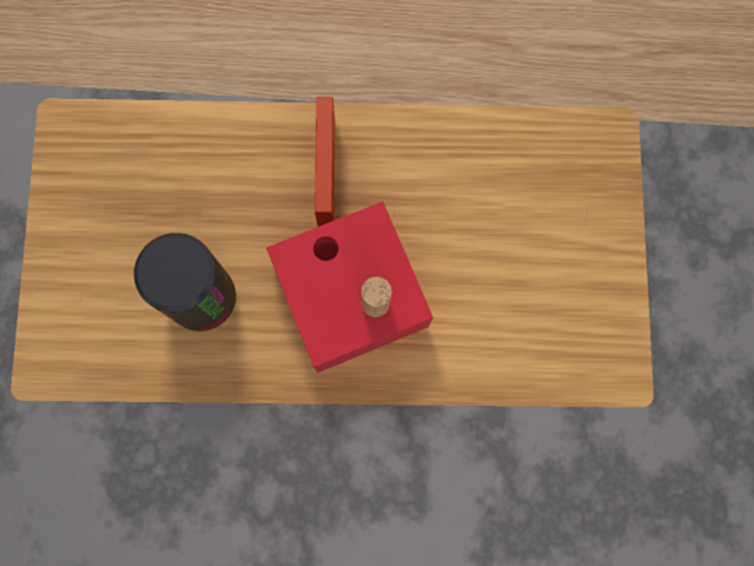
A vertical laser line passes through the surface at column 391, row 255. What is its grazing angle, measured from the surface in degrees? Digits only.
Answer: 90
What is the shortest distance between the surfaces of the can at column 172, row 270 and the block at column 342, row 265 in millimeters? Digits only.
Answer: 42
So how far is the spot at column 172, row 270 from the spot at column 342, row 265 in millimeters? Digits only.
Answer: 150
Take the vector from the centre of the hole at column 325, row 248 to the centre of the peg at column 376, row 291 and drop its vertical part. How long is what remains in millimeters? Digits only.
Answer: 66
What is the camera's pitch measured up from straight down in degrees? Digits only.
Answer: 11
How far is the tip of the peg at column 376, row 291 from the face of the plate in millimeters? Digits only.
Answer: 57
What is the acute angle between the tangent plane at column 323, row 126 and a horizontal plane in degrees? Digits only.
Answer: 1
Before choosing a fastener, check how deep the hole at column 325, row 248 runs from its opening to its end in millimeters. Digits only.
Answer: 24
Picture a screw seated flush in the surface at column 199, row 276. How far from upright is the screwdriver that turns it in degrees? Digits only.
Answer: 0
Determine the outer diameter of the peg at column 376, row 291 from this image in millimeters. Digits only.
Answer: 24
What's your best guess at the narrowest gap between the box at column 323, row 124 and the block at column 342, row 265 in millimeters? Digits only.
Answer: 9
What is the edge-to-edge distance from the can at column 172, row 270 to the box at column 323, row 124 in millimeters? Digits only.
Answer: 96
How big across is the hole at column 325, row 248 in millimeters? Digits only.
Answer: 23
